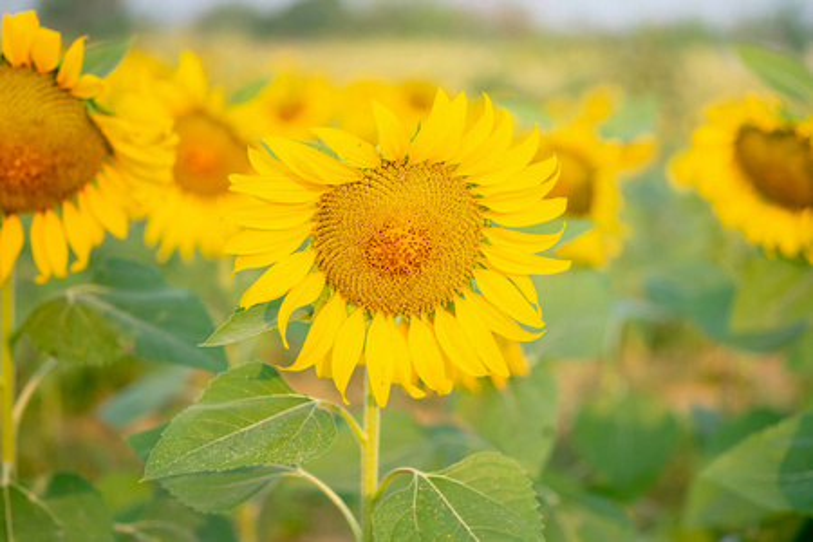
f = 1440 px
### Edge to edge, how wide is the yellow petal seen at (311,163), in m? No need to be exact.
Looks like 0.02 m.

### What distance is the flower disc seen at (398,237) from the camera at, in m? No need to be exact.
Close to 0.85 m.

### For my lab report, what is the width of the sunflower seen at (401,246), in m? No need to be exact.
It's about 0.19 m across.

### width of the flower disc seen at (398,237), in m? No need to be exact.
Roughly 0.10 m.

